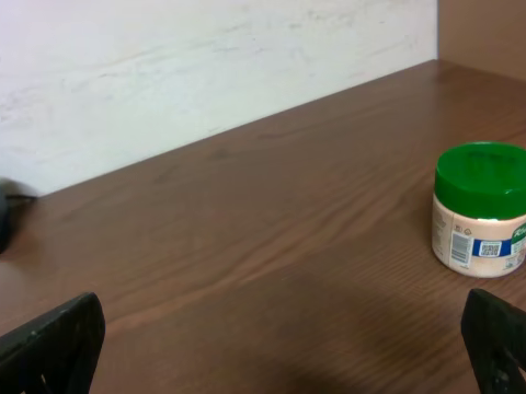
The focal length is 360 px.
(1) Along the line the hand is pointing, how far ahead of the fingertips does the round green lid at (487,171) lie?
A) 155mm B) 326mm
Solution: A
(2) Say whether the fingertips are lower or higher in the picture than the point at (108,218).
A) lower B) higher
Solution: A
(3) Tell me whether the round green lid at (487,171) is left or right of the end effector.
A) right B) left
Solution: A
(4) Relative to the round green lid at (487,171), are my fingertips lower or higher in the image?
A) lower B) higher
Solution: A
